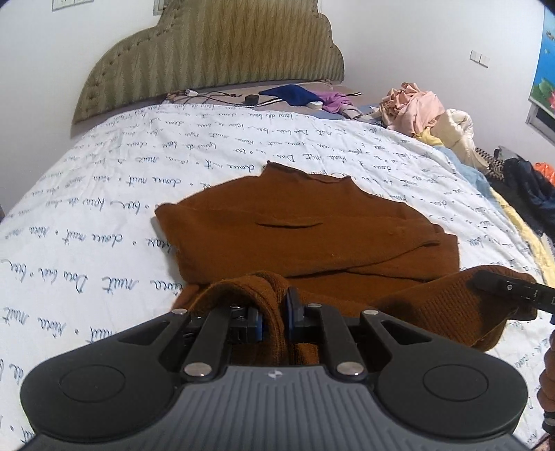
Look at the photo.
Range to the surface at (x=140, y=133)?
Answer: About 51.1 centimeters.
Any blue cloth in view? Yes or no?
Answer: Yes.
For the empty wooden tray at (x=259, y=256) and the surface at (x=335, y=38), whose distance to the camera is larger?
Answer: Not found.
Point to a brown knitted sweater.
Answer: (x=312, y=239)
Point to the white quilt.
Answer: (x=104, y=208)
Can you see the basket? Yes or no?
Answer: No.
